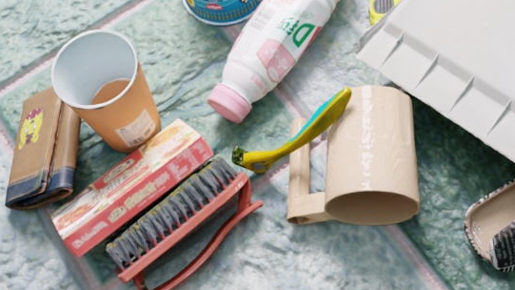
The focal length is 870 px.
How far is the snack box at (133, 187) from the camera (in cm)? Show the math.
Opposite edges: (61, 239), (199, 134)
Actual size parallel to the image plane ≈ 15.9 cm
Apparent size = √((199 − 61)² + (239 − 134)²) = 173 px
Depth = focal length × actual size ÷ apparent size = 870 × 15.9 ÷ 173 = 80.0 cm
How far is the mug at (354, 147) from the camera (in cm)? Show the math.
Opposite edges: (357, 86), (356, 224)
Actual size parallel to the image plane ≈ 12.5 cm
Apparent size = √((357 − 356)² + (224 − 86)²) = 138 px
Depth = focal length × actual size ÷ apparent size = 870 × 12.5 ÷ 138 = 78.8 cm
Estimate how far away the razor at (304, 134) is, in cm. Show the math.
Opposite edges: (232, 162), (351, 97)
Actual size parallel to the image plane ≈ 12.1 cm
Apparent size = √((351 − 232)² + (162 − 97)²) = 136 px
Depth = focal length × actual size ÷ apparent size = 870 × 12.1 ÷ 136 = 77.4 cm
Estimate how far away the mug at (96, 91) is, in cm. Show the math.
Opposite edges: (68, 41), (158, 132)
Actual size parallel to the image plane ≈ 11.9 cm
Apparent size = √((158 − 68)² + (132 − 41)²) = 128 px
Depth = focal length × actual size ÷ apparent size = 870 × 11.9 ÷ 128 = 80.9 cm
